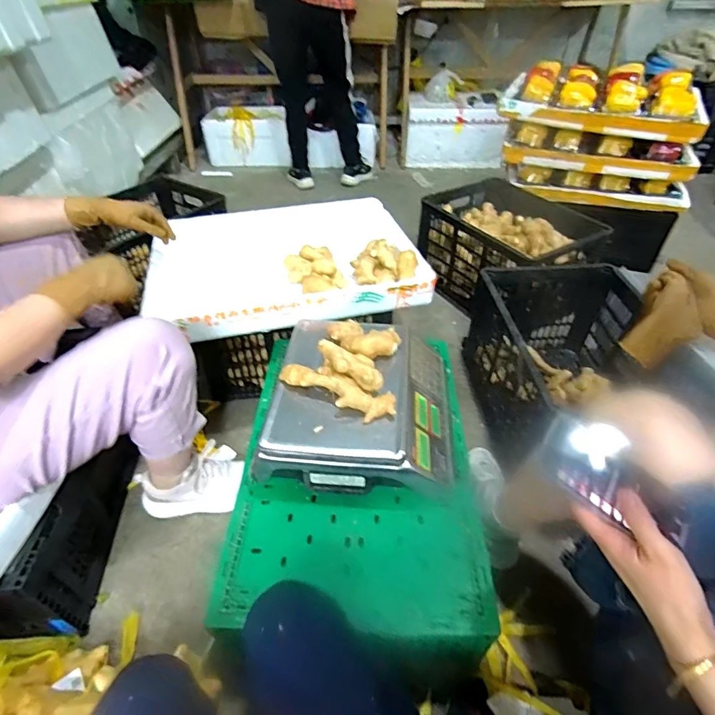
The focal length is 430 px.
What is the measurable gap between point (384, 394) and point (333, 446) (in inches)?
4.66

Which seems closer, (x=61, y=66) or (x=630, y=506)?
(x=630, y=506)

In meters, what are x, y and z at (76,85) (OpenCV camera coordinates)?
(-0.976, -0.944, 1.505)

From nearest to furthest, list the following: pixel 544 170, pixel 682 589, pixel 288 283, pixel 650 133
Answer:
pixel 682 589 → pixel 288 283 → pixel 650 133 → pixel 544 170

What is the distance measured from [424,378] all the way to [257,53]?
7.672 ft

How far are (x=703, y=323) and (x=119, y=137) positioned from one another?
1.985 meters

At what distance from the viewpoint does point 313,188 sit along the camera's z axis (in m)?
2.232

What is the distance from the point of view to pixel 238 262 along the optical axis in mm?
1016

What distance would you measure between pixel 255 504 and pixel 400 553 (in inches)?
9.61

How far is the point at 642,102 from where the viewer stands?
140.2 centimetres

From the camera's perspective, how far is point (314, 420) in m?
0.691

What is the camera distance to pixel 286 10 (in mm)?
1905

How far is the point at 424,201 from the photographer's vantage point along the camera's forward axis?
1.427 metres

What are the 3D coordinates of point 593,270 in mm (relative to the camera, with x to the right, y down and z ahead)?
(627, -232, 1153)

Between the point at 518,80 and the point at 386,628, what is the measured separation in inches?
75.08

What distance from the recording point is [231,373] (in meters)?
1.122

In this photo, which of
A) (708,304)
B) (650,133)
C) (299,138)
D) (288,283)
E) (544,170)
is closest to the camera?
(708,304)

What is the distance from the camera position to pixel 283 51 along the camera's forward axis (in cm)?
203.4

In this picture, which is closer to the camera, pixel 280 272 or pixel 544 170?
pixel 280 272

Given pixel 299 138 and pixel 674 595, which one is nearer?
pixel 674 595

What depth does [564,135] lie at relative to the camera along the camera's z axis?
1481 millimetres

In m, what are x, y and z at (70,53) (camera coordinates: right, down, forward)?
(-0.991, -1.049, 1.498)

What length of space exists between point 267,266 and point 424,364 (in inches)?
17.37
